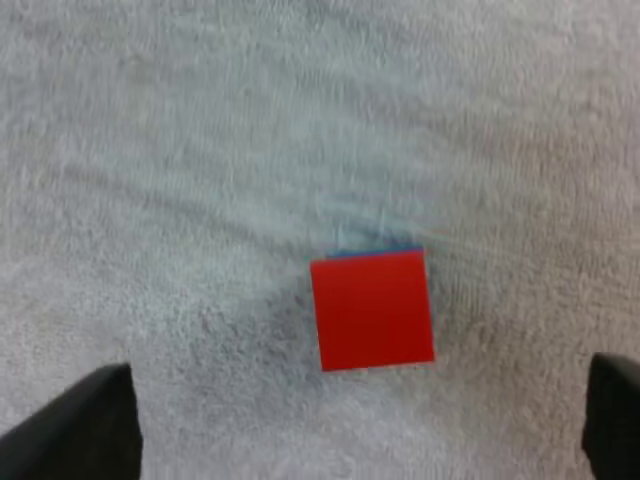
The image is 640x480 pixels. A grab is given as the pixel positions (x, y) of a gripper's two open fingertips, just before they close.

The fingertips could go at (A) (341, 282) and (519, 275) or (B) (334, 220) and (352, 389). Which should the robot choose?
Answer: B

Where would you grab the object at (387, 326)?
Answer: [[294, 310], [447, 293]]

